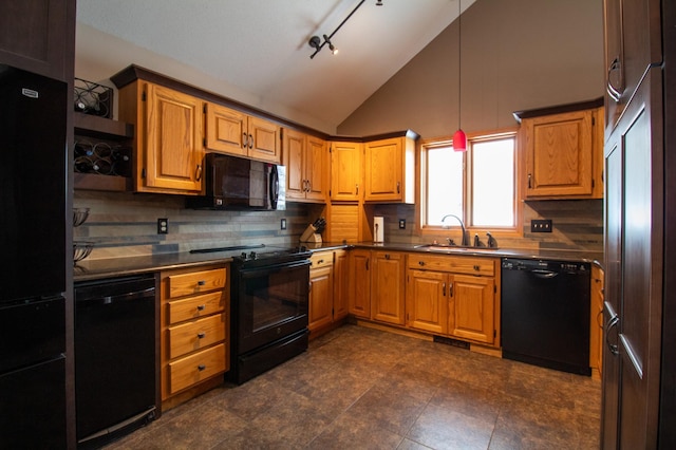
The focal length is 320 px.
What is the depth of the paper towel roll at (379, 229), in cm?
402.7
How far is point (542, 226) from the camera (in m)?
3.153
